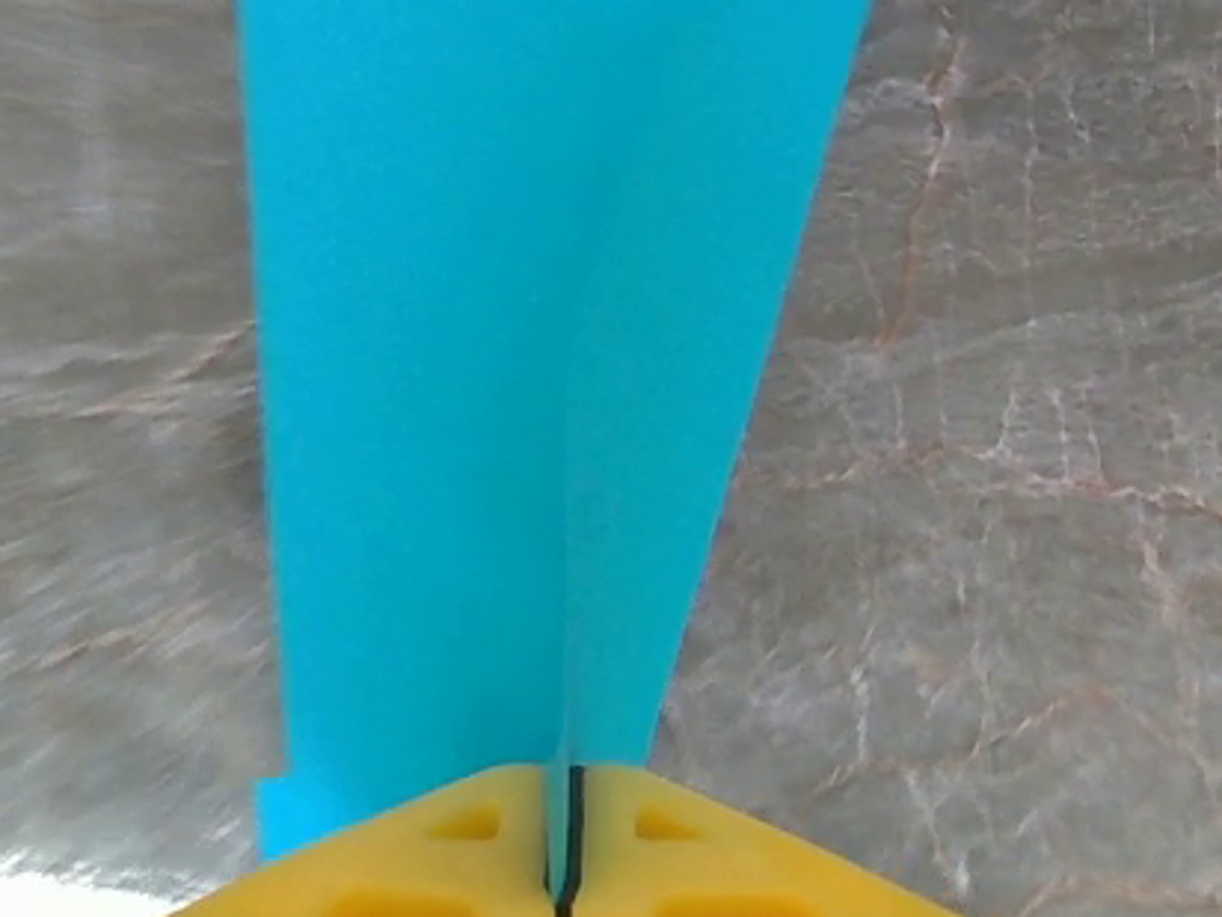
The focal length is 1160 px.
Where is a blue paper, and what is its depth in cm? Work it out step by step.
Position in the image: (547, 63)
Endpoints: (250, 163), (776, 318)
Span in pixels = √((776 - 250)² + (318 - 163)²) = 548 px
True span ≈ 7.0 cm
Depth = focal length · true span / span in pixels = 1160 · 7.0 / 548 = 14.8 cm
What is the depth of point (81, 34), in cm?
14.2
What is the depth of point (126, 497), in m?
0.145
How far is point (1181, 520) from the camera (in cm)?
15.6
